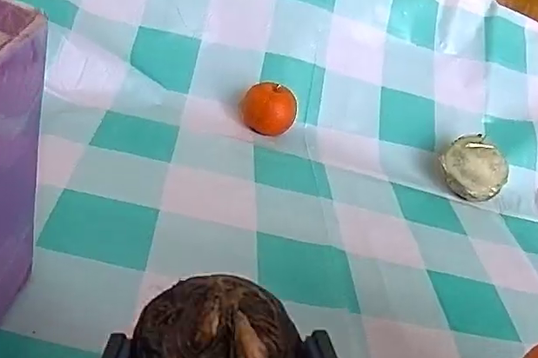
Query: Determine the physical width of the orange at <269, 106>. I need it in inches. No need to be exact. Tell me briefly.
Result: Edge to edge, the orange at <269, 106> spans 2 in.
